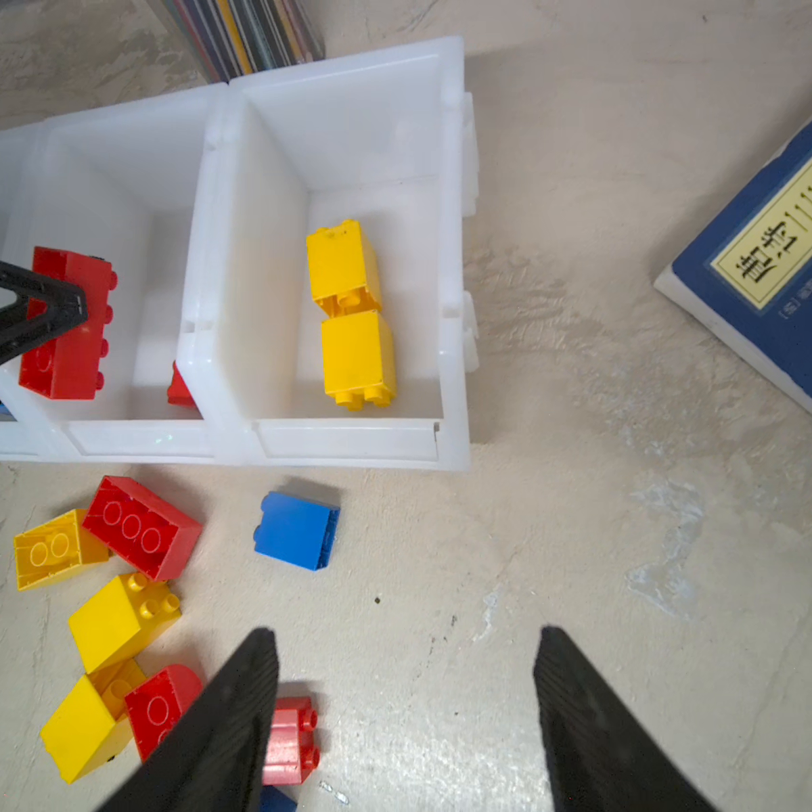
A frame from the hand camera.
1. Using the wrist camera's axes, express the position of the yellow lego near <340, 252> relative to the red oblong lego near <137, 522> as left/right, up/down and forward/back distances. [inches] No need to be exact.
right: 5in, then up: 6in, then back: 1in
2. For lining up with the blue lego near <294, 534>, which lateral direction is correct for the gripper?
left
